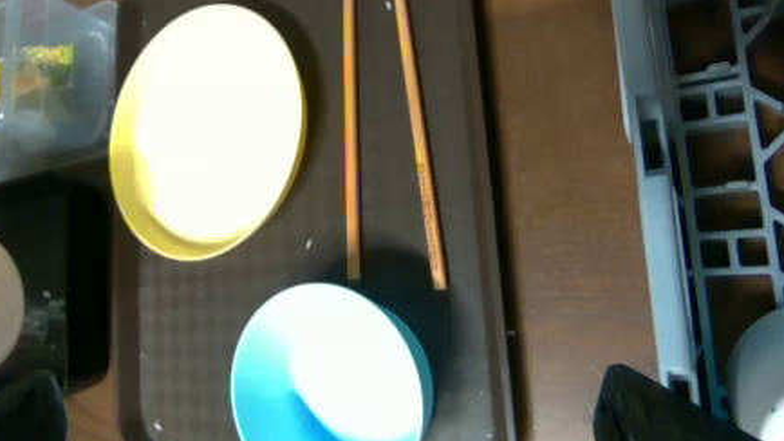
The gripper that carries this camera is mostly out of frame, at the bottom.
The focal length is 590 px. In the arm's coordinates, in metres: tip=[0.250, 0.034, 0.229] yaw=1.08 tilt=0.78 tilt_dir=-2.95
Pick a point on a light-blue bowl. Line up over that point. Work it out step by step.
Light-blue bowl: at (329, 369)
Going straight down, the gripper lands at: (571, 335)
Error right in the picture ≈ -0.139 m
Error up in the picture ≈ -0.027 m
Picture right, in the arm's axes = (cos(yaw), sin(yaw)) = (cos(1.08), sin(1.08)) = (0.471, 0.882)
Picture up, in the arm's axes = (-sin(yaw), cos(yaw)) = (-0.882, 0.471)
Move = error right × picture right + error up × picture up = -0.139 × (0.471, 0.882) + (-0.027) × (-0.882, 0.471) = (-0.042, -0.135) m
New position = tip + move = (0.250, 0.034) + (-0.042, -0.135) = (0.208, -0.101) m
Distance to move = √((-0.042)² + (-0.135)²) = 0.141 m
Lined up to begin with (within 0.02 m)? 0.141 ≥ 0.02, so no
